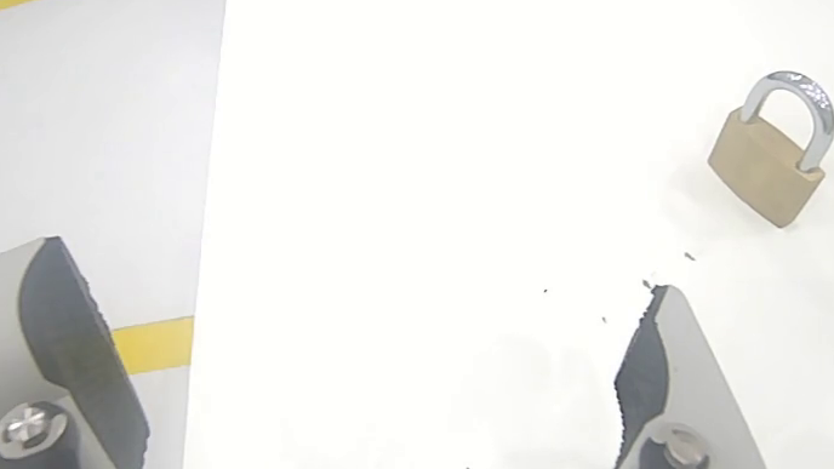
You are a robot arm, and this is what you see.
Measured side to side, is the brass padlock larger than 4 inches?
no
